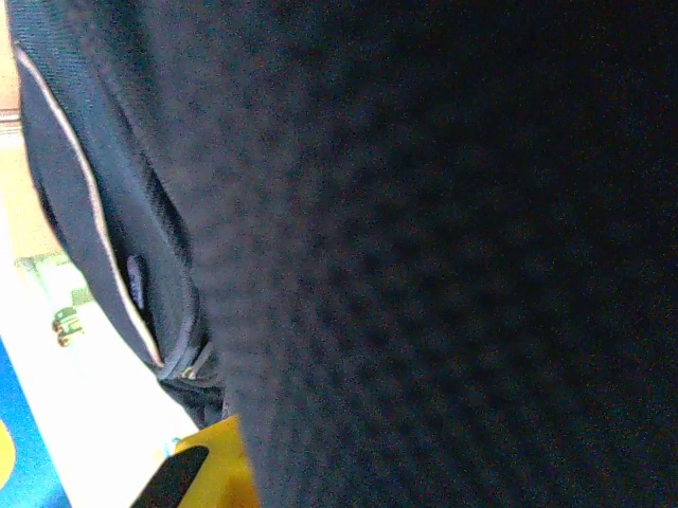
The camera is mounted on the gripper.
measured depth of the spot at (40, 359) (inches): 23.3
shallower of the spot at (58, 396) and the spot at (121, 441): spot at (121, 441)
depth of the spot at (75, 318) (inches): 16.7
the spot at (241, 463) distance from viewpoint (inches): 2.4
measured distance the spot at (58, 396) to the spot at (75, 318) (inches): 10.0
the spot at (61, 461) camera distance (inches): 22.7
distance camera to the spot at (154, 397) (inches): 17.6
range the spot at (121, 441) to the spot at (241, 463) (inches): 17.6
